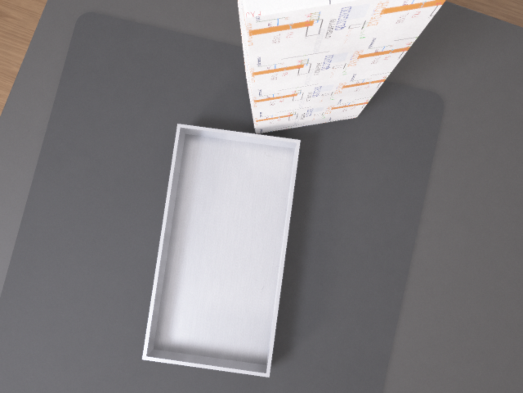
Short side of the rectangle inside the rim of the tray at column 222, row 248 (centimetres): 8
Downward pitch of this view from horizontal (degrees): 85
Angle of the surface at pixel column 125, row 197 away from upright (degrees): 90
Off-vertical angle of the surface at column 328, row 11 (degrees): 0
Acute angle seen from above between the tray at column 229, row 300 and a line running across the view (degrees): 82
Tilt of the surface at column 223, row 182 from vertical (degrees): 90
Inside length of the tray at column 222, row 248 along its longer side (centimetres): 16
